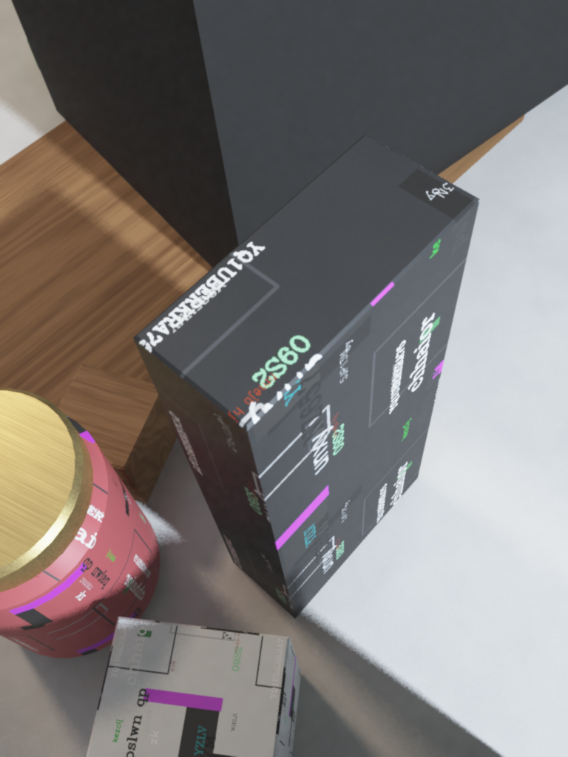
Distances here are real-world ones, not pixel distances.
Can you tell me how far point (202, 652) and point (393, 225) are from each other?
0.477ft

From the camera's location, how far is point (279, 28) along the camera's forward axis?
0.909ft

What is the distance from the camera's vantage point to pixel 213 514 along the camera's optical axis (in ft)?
0.89

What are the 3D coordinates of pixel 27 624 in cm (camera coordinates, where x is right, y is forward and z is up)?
(-8.6, 25.3, -8.2)

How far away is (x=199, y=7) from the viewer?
0.25 m

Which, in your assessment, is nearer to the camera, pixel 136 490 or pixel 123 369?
pixel 136 490

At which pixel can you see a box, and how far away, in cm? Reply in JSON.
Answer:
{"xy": [316, 364], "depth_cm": 16.5}

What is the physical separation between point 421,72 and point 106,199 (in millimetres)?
191

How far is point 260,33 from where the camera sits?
0.895ft

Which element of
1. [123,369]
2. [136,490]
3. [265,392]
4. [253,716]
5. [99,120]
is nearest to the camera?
[265,392]

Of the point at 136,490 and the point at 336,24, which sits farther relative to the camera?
the point at 136,490

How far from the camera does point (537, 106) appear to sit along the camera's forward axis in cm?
45.1

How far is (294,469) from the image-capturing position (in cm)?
19.7

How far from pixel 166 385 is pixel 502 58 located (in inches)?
11.88

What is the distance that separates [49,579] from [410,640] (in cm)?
14.9

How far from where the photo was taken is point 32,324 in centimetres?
39.6

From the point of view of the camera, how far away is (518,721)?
0.948 feet

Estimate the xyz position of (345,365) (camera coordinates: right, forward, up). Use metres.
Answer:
(0.015, 0.180, 0.003)
